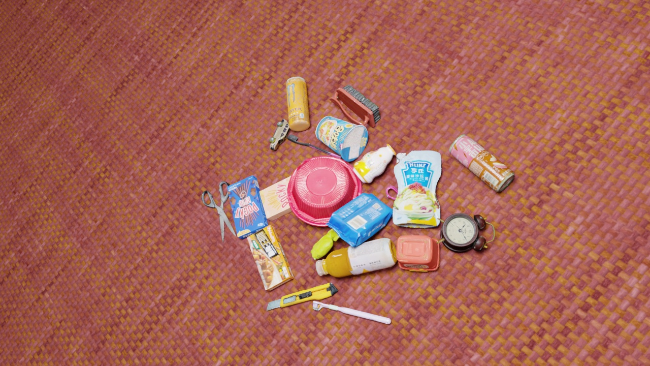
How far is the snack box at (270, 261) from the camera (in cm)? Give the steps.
Endpoints: (258, 231), (280, 285)
True size ≈ 14.9 cm
Size in pixels = √((280 - 258)² + (285 - 231)²) = 58 px
Focal length ≈ 470 px
Distance = focal length × true size / size in pixels = 470 × 14.9 / 58 = 120.7 cm
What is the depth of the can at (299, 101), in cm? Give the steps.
Endpoints: (295, 76), (299, 131)
True size ≈ 15.3 cm
Size in pixels = √((299 - 295)² + (131 - 76)²) = 55 px
Distance = focal length × true size / size in pixels = 470 × 15.3 / 55 = 130.7 cm
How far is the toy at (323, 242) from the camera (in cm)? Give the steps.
Endpoints: (312, 256), (337, 233)
True size ≈ 8.3 cm
Size in pixels = √((337 - 312)² + (256 - 233)²) = 34 px
Distance = focal length × true size / size in pixels = 470 × 8.3 / 34 = 114.7 cm
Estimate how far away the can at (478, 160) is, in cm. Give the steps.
Endpoints: (454, 140), (508, 185)
True size ≈ 15.9 cm
Size in pixels = √((508 - 454)² + (185 - 140)²) = 70 px
Distance = focal length × true size / size in pixels = 470 × 15.9 / 70 = 106.8 cm
